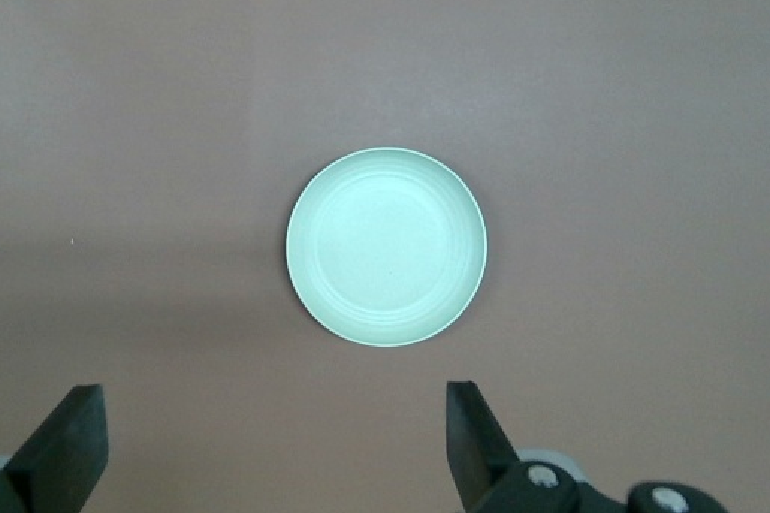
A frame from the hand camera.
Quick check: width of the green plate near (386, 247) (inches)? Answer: 9.0 inches
